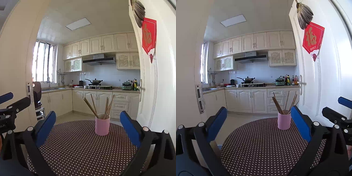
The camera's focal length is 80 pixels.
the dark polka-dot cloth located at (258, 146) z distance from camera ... 32 centimeters
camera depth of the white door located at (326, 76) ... 48 centimeters
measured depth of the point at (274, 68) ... 237 centimeters
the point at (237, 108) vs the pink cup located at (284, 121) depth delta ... 173 centimeters
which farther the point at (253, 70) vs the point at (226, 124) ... the point at (253, 70)
